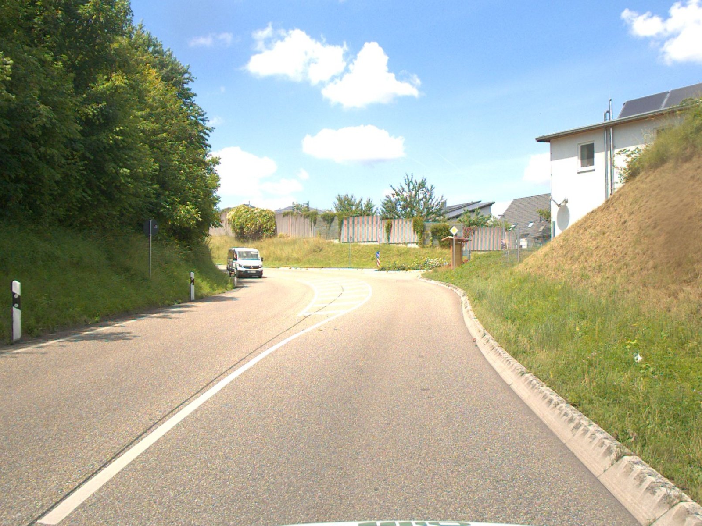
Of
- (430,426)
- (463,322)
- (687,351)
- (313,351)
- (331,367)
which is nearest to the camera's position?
(430,426)

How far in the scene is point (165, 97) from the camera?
37616 mm

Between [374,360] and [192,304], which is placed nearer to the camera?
[374,360]

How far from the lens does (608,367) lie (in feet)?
24.8

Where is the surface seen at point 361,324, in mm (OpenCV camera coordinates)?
(250, 1416, 17117)

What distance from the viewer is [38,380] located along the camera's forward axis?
8.71 metres

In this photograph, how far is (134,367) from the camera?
32.5ft

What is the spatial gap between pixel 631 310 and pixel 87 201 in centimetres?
1963

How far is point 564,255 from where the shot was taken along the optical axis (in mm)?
19318

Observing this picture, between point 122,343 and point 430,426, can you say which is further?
point 122,343

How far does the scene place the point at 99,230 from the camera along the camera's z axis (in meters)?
25.6

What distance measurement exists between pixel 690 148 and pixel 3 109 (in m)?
16.9

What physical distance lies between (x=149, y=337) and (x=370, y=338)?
13.9 ft

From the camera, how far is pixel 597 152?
102ft

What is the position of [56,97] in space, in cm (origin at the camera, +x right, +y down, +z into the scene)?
(-796, -426, 1943)

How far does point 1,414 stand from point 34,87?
39.7 feet

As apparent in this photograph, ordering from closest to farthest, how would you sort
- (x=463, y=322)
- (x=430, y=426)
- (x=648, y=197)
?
1. (x=430, y=426)
2. (x=648, y=197)
3. (x=463, y=322)

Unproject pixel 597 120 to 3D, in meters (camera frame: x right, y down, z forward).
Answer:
(10.90, -5.99, 30.90)

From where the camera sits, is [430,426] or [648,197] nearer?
[430,426]

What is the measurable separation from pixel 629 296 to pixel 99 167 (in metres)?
18.7

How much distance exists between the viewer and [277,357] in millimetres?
11230

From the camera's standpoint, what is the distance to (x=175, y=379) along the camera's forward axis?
8.96 meters

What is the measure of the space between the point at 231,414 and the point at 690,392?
4206 mm
